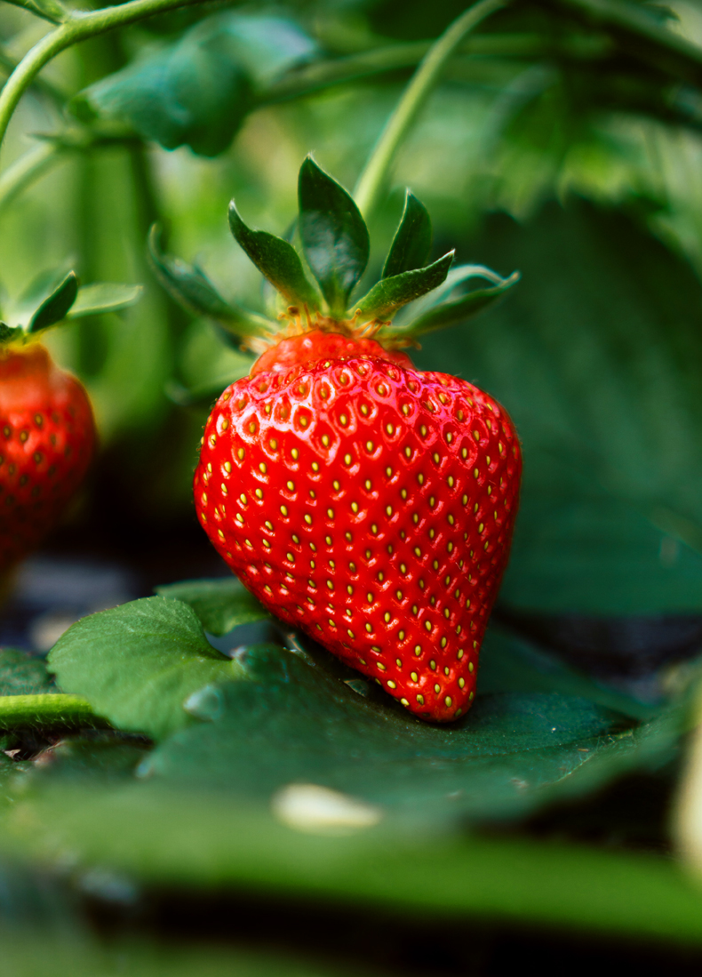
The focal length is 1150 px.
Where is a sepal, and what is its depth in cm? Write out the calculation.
Pixel: (331, 235)
Edges: (309, 156), (343, 313)
Apparent size = √((343 - 309)² + (313 - 156)²) = 161 px
True size ≈ 1.7 cm
Depth = focal length × true size / apparent size = 1150 × 1.7 / 161 = 12.1 cm
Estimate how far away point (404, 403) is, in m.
0.117
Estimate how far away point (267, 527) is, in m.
0.117
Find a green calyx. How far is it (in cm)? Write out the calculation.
Pixel: (337, 274)
Edges: (152, 265), (515, 279)
Apparent size = √((515 - 152)² + (279 - 265)²) = 363 px
True size ≈ 3.9 cm
Depth = focal length × true size / apparent size = 1150 × 3.9 / 363 = 12.4 cm
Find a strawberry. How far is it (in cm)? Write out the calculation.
Pixel: (358, 452)
Edges: (304, 164), (425, 718)
Apparent size = √((425 - 304)² + (718 - 164)²) = 567 px
True size ≈ 5.8 cm
Depth = focal length × true size / apparent size = 1150 × 5.8 / 567 = 11.8 cm
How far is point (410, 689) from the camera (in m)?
0.113
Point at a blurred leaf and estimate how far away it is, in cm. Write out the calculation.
Pixel: (197, 81)
Edges: (84, 120), (307, 36)
Apparent size = √((307 - 84)² + (120 - 36)²) = 238 px
True size ≈ 3.1 cm
Depth = focal length × true size / apparent size = 1150 × 3.1 / 238 = 15.0 cm
